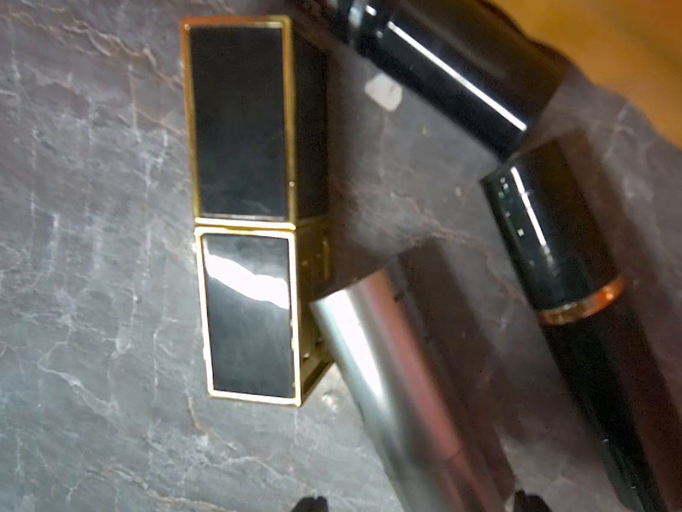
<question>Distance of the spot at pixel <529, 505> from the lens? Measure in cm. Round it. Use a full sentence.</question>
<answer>The scene depth at the spot at pixel <529, 505> is 8 cm.</answer>
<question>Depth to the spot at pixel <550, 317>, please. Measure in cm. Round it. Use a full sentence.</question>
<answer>Along the camera's viewing axis, the spot at pixel <550, 317> is 8 cm out.</answer>
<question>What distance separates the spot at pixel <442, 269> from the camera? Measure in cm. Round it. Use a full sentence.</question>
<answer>In camera coordinates, the spot at pixel <442, 269> has a depth of 10 cm.</answer>
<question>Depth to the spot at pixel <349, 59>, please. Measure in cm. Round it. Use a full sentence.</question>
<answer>The depth of the spot at pixel <349, 59> is 10 cm.</answer>
